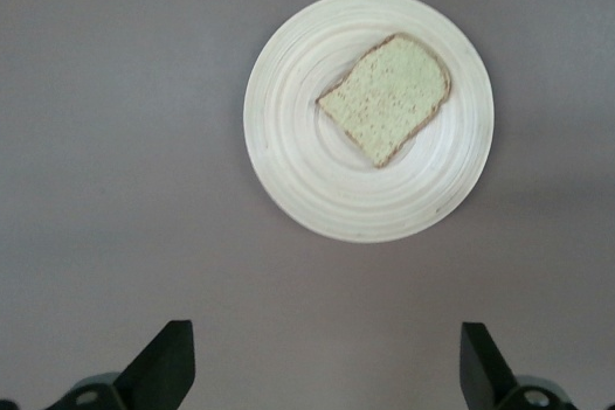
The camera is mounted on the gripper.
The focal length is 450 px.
Operator: Ignore everything else; how wide is the slice @ 394,90? Report lengths in mm. Format: JSON
Robot: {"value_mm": 140}
Operator: How far does the slice @ 394,90 sit from the plate @ 311,169? Report lengths in mm. Format: JSON
Robot: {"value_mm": 146}
Operator: Range to the plate @ 311,169? Report lengths in mm. Format: JSON
Robot: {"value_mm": 584}
Operator: How far away does the slice @ 394,90 sit from the point where this was shot? Report lengths in mm. Format: JSON
Robot: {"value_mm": 545}
